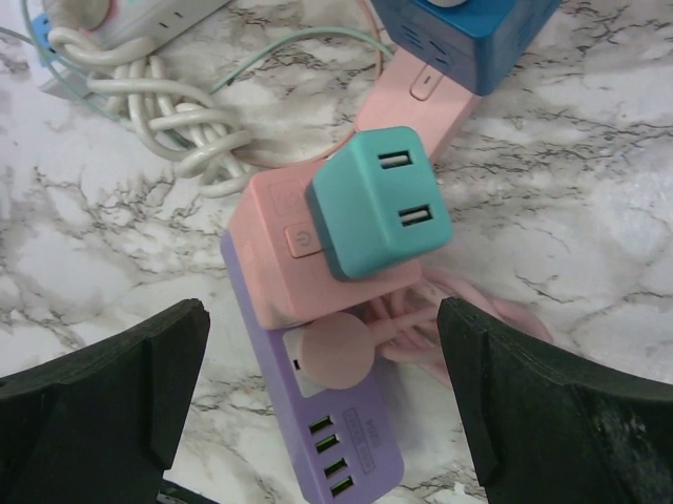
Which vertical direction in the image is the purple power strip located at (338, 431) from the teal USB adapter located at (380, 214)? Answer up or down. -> down
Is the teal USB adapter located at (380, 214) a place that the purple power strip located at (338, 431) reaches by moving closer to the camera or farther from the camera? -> closer
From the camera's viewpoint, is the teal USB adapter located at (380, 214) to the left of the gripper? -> No.
